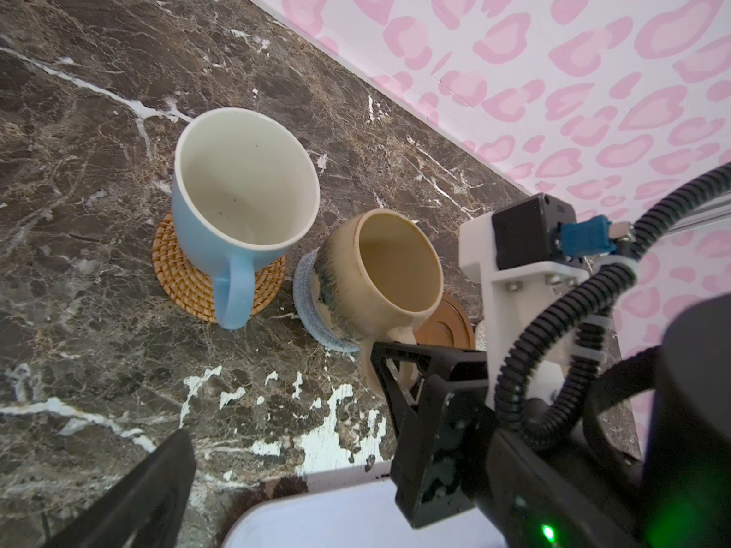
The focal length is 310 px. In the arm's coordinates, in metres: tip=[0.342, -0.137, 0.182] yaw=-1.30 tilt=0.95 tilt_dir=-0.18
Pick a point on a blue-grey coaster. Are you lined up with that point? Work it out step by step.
Blue-grey coaster: pixel (305, 301)
Where the gripper would land if lowered vertically: (216, 418)
Offset right in the picture ≈ 0.064 m
Offset up in the picture ≈ 0.090 m
Picture right, in the arm's axes = (cos(yaw), sin(yaw)) = (cos(-1.30), sin(-1.30)) = (0.267, -0.964)
Picture up, in the arm's axes = (-sin(yaw), cos(yaw)) = (0.964, 0.267)
Move = offset right × picture right + offset up × picture up = 0.064 × (0.267, -0.964) + 0.090 × (0.964, 0.267) = (0.104, -0.038) m
Goal = tip + move = (0.342, -0.137) + (0.104, -0.038) = (0.446, -0.175) m
Distance to move = √(0.104² + (-0.038)²) = 0.111 m
Lined up (within 0.02 m)? 0.111 ≥ 0.02, so no
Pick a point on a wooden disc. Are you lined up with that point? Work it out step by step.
Wooden disc: pixel (448, 324)
Where the gripper would land if lowered vertically: (216, 418)
Offset right in the picture ≈ 0.251 m
Offset up in the picture ≈ 0.086 m
Picture right, in the arm's axes = (cos(yaw), sin(yaw)) = (cos(-1.30), sin(-1.30)) = (0.267, -0.964)
Picture up, in the arm's axes = (-sin(yaw), cos(yaw)) = (0.964, 0.267)
Move = offset right × picture right + offset up × picture up = 0.251 × (0.267, -0.964) + 0.086 × (0.964, 0.267) = (0.150, -0.219) m
Goal = tip + move = (0.342, -0.137) + (0.150, -0.219) = (0.492, -0.356) m
Distance to move = √(0.150² + (-0.219)²) = 0.265 m
Lined up (within 0.02 m)? 0.265 ≥ 0.02, so no
